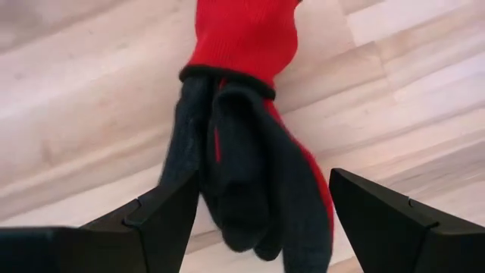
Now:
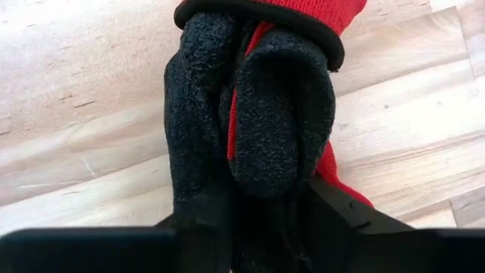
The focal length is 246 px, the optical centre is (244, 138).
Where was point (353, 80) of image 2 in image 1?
[301, 99]
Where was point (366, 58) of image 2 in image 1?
[310, 83]
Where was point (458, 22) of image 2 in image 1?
[377, 52]
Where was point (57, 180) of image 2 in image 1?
[110, 175]
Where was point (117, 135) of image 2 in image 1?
[146, 145]
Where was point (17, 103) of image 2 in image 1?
[85, 129]
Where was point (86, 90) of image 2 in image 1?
[125, 118]
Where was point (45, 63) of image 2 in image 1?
[100, 103]
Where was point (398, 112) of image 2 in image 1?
[336, 119]
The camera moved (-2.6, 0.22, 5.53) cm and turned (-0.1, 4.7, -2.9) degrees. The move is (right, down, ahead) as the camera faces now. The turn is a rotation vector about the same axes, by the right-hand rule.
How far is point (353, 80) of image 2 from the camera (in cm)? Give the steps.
Match in image 1: (301, 99)
Lens distortion: small
Without the rotation = (301, 99) rotated by (0.1, -4.7, 2.9) degrees = (282, 102)
Disparity in x = 282 − 353 = -71 px
Pixels from centre = 282 − 244 = 38 px
Depth = (focal length × move right − pixels from centre × move ahead) ÷ disparity = (246 × (-2.6) − 38 × 5.53) ÷ (-71) = (-639.6 − 210.14) ÷ (-71) = -849.74 ÷ (-71) = 12.0 cm
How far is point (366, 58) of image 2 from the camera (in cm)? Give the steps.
Match in image 1: (310, 83)
Lens distortion: small
Without the rotation = (310, 83) rotated by (0.1, -4.7, 2.9) degrees = (291, 86)
Disparity in x = 291 − 366 = -75 px
Pixels from centre = 291 − 244 = 47 px
Depth = (focal length × move right − pixels from centre × move ahead) ÷ disparity = (246 × (-2.6) − 47 × 5.53) ÷ (-75) = (-639.6 − 259.91) ÷ (-75) = -899.51 ÷ (-75) = 12.0 cm
